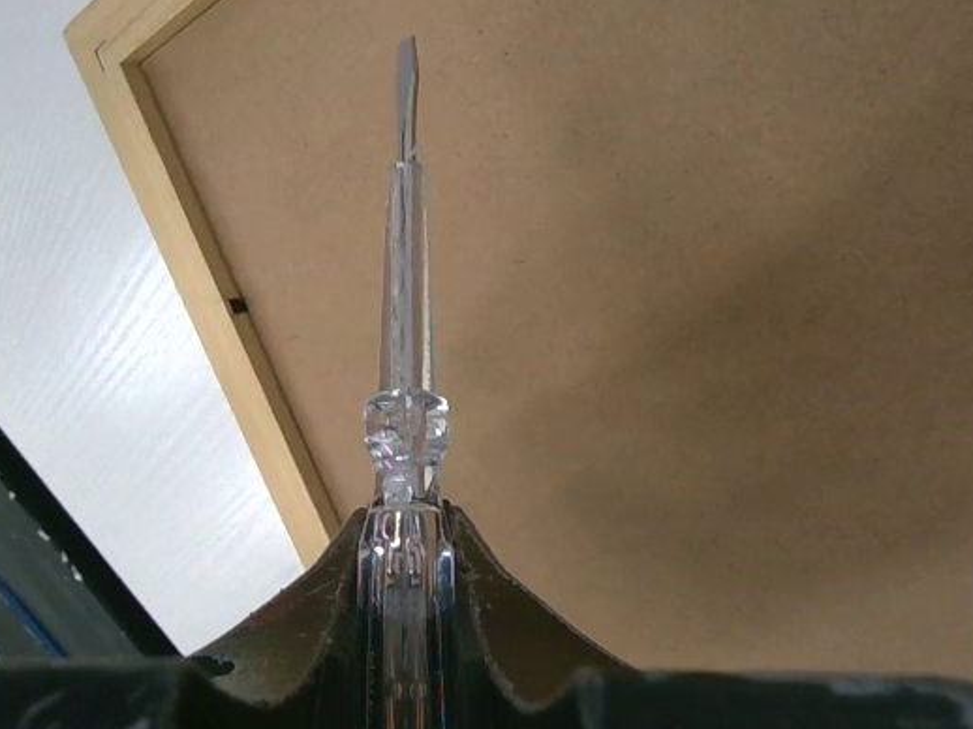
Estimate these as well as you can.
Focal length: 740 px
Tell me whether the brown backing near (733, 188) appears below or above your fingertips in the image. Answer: above
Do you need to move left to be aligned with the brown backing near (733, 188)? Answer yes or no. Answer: no
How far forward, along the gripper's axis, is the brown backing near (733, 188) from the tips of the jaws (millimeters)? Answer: 39 millimeters
